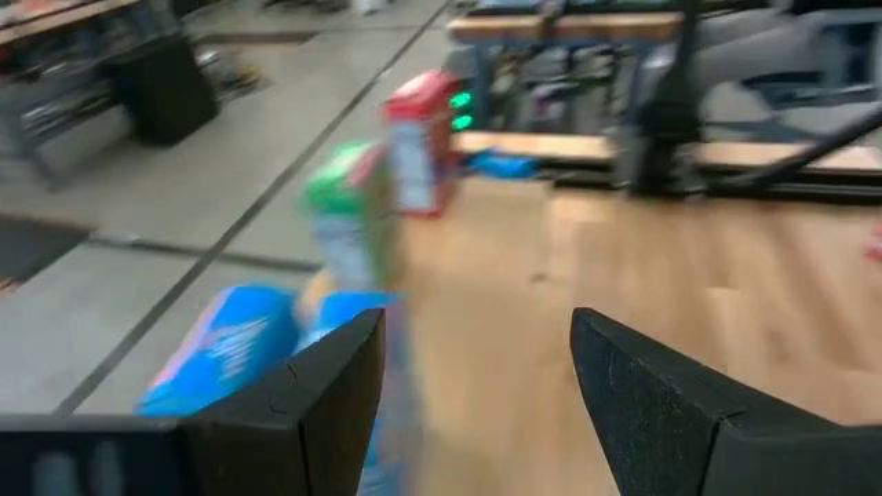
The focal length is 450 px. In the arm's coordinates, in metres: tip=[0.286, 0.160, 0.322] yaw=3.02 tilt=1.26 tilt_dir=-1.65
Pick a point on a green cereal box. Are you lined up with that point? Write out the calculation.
Green cereal box: pixel (350, 186)
Where the gripper would land if lowered straight down: below the image
Gap right in the image ≈ -0.079 m
Gap up in the image ≈ 0.183 m
Image right, in the arm's axes = (cos(yaw), sin(yaw)) = (cos(3.02), sin(3.02)) = (-0.993, 0.121)
Image up, in the arm's axes = (-sin(yaw), cos(yaw)) = (-0.121, -0.993)
Move = gap right × image right + gap up × image up = -0.079 × (-0.993, 0.121) + 0.183 × (-0.121, -0.993) = (0.056, -0.191) m
Goal = tip + move = (0.286, 0.160) + (0.056, -0.191) = (0.342, -0.031) m
Length of the move = √(0.056² + (-0.191)²) = 0.199 m
Lined up (within 0.02 m)? 0.199 ≥ 0.02, so no
